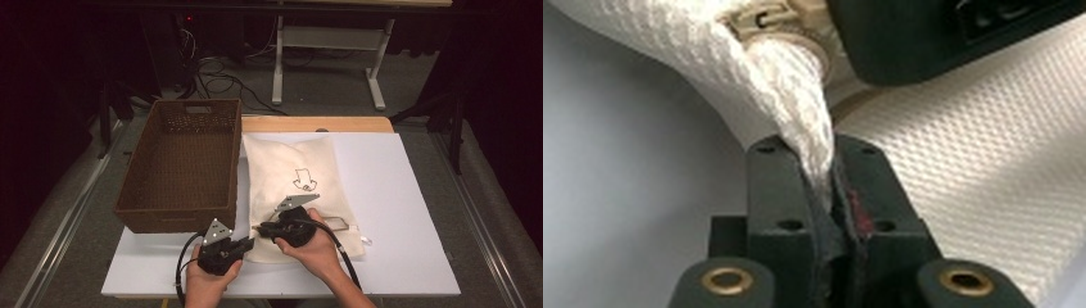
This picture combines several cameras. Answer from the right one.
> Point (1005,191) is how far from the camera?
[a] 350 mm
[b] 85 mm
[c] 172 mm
c
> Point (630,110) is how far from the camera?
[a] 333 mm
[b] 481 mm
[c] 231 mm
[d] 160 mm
d
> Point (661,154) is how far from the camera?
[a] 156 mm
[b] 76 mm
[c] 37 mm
a
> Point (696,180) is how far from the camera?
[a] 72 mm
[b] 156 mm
b
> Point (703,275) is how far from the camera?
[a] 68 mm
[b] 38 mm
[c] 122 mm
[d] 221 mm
a
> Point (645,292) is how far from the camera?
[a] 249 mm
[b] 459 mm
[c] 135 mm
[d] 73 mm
c
